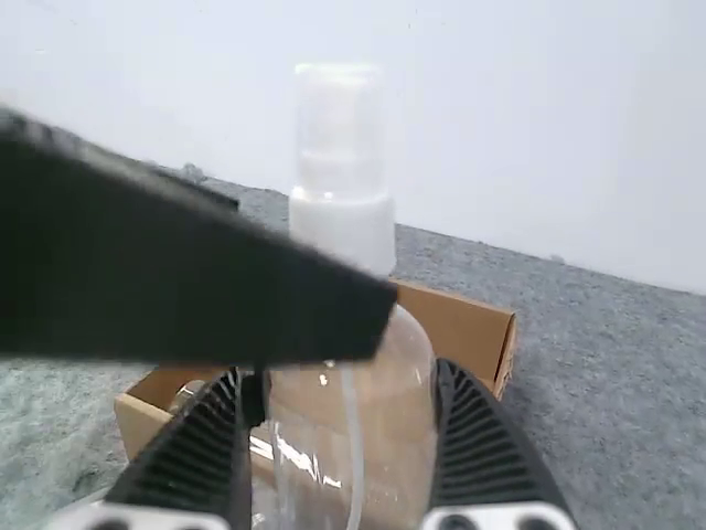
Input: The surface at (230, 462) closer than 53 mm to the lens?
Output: No
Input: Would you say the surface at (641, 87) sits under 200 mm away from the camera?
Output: No
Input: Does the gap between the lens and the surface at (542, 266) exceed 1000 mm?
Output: No
